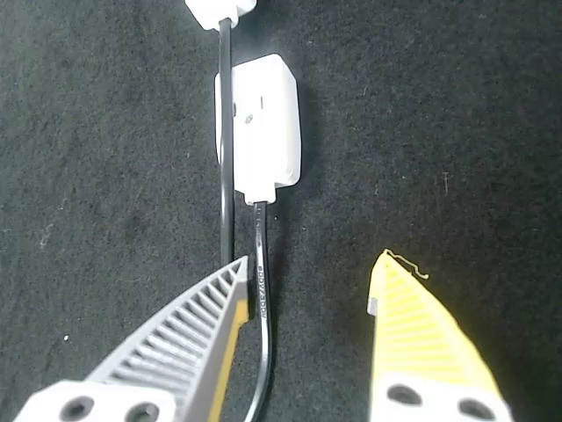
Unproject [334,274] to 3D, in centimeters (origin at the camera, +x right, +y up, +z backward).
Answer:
(2.3, -2.6, -14.9)

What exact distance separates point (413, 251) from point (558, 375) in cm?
5.4

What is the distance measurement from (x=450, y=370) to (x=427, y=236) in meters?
0.060

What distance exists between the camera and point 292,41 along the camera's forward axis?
0.175 meters

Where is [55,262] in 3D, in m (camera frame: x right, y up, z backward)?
(-0.108, -0.028, -0.201)

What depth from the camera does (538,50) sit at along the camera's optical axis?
0.138 metres

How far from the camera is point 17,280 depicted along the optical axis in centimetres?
20.9

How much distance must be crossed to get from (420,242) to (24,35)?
263 millimetres

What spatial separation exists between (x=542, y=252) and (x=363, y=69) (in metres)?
0.091

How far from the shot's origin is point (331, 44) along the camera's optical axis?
6.60 inches

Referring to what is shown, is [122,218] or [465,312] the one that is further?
[122,218]

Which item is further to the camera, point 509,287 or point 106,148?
point 106,148

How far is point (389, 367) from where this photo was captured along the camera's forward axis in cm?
9.1

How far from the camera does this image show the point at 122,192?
19.5 centimetres

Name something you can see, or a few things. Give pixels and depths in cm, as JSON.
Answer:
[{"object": "outlet socket", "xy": [261, 123], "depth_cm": 15.0}]

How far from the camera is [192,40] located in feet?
0.649

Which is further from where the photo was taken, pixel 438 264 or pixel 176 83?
pixel 176 83

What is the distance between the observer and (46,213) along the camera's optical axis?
0.691ft
